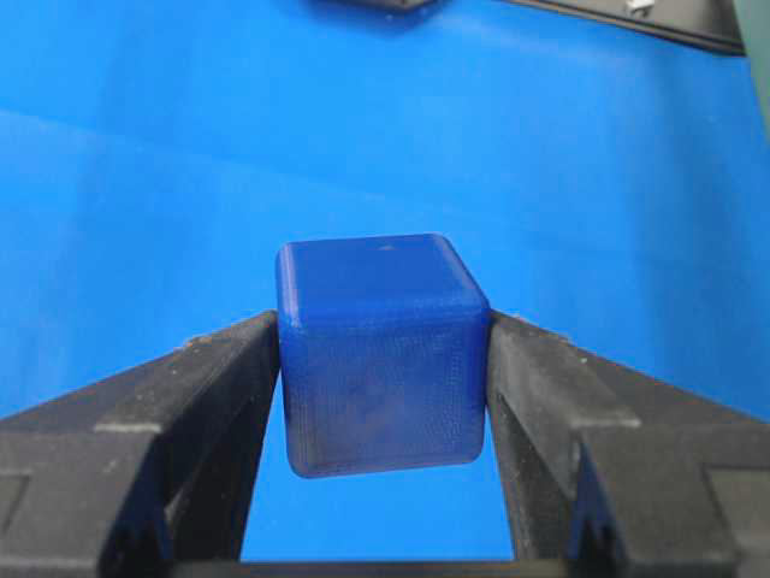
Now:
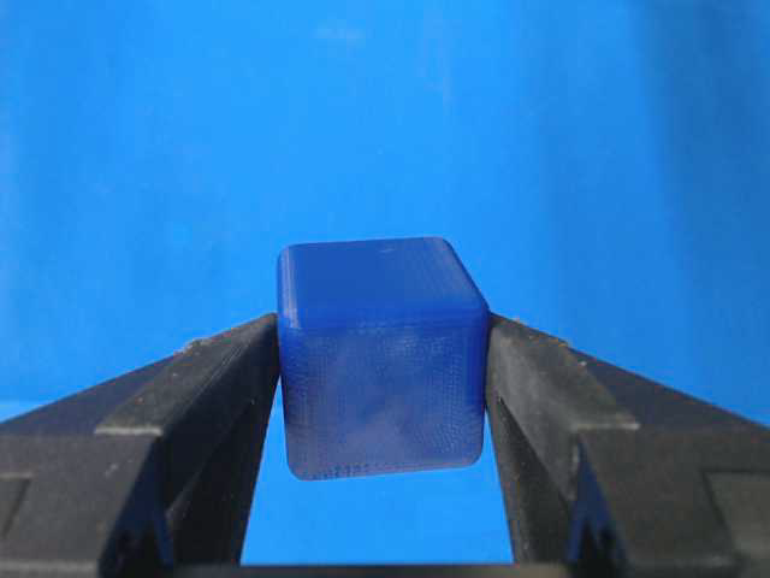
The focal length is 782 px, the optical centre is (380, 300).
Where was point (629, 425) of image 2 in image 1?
on the gripper
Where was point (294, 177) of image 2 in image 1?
hidden
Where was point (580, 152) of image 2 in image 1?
hidden
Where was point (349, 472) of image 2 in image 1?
moved
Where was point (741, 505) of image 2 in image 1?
on the gripper
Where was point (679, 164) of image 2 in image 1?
hidden
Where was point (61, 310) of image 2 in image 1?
hidden
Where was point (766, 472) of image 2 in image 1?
on the gripper
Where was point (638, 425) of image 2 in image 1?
on the gripper
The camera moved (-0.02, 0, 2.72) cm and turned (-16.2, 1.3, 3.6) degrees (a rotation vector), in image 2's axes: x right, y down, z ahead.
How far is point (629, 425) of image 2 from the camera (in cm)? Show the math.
Match in image 1: it moves with the camera, so can't triangulate
Depth by eye ≈ 8.1 cm
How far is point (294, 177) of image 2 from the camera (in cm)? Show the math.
Match in image 1: hidden, so can't triangulate
Depth by eye ≈ 41.4 cm
